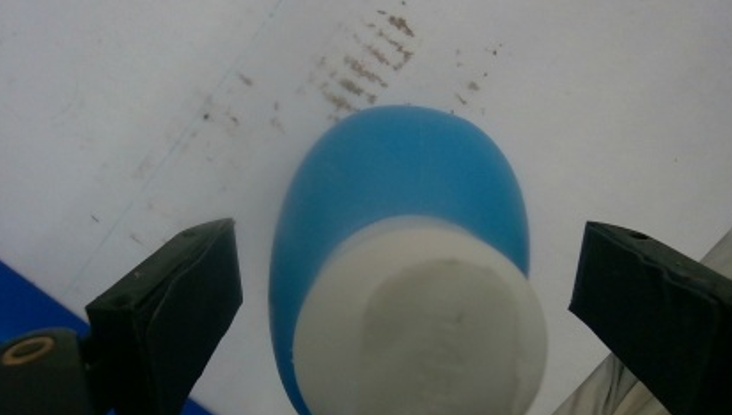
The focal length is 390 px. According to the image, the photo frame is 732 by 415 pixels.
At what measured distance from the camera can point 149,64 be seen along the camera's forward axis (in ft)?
0.727

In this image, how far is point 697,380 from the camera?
64mm

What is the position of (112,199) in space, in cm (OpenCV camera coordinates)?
(-15.4, -0.5, 23.2)

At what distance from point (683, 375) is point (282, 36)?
225mm

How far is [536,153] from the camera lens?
0.232 metres

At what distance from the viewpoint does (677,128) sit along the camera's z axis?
0.231 metres

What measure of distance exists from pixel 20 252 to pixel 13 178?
0.046 metres

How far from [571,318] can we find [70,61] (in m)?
0.342

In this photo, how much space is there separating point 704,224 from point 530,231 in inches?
4.38

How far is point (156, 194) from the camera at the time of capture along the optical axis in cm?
23.2

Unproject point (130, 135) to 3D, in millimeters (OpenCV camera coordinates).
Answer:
(-140, -42, 227)

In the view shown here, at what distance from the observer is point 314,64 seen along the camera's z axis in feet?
0.731

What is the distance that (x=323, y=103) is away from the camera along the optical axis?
0.741ft

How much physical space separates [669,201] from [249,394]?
0.965ft

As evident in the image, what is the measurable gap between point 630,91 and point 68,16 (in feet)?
1.079

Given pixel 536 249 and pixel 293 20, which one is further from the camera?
pixel 536 249

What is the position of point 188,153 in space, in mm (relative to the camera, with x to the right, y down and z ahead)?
(-106, -32, 229)

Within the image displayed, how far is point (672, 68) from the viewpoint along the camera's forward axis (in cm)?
22.7

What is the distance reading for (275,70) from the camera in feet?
0.731
